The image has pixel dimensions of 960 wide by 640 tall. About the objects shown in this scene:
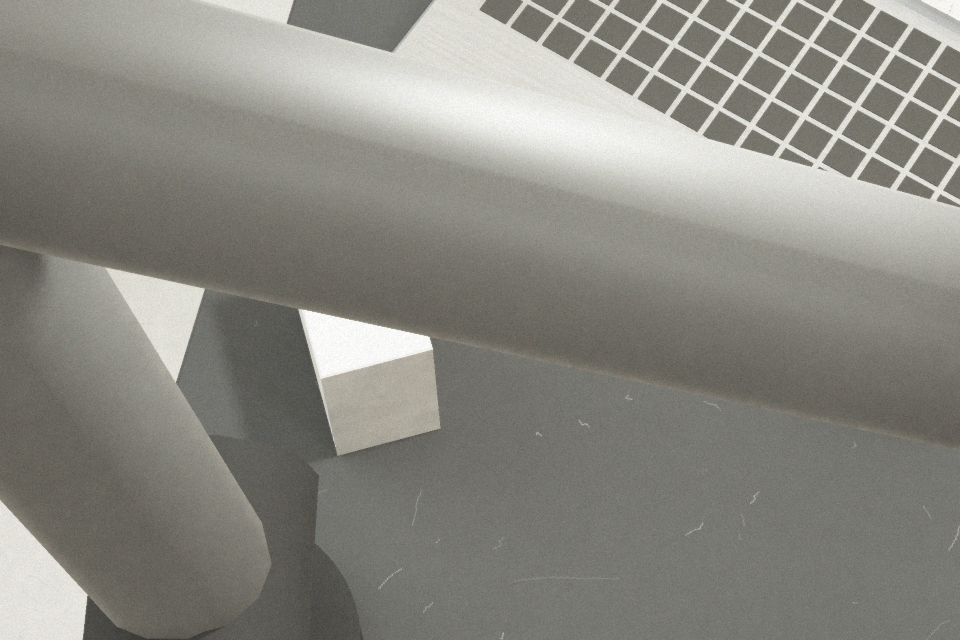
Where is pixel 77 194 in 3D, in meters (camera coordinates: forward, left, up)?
(0.502, 0.093, 0.029)

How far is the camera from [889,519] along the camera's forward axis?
39.54 inches

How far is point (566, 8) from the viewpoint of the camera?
3.633 ft

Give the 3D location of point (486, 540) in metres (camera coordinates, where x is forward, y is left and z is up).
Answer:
(1.004, -0.003, -0.102)

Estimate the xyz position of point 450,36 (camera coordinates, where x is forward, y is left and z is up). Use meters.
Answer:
(1.102, 0.015, 0.144)

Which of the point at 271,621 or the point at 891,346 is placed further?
the point at 271,621

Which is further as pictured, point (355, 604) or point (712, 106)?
point (712, 106)

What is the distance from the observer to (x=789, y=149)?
1071 mm

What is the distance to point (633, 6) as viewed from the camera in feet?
3.628

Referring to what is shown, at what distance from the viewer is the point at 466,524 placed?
3.304 ft

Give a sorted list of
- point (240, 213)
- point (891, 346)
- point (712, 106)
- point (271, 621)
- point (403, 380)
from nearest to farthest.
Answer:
point (240, 213)
point (891, 346)
point (271, 621)
point (403, 380)
point (712, 106)

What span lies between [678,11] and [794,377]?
0.542 metres

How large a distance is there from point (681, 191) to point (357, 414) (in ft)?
1.438

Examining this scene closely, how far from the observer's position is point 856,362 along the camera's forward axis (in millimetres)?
592

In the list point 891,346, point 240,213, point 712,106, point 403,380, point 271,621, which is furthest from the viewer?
point 712,106

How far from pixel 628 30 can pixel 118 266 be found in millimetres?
606

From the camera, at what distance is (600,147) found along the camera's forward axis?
1.830ft

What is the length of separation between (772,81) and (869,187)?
488 mm

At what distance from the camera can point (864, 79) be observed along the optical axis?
1086 millimetres

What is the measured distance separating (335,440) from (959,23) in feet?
1.246

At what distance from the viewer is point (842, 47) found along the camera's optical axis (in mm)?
1094

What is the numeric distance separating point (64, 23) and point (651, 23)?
63.6 cm

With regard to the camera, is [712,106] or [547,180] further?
[712,106]
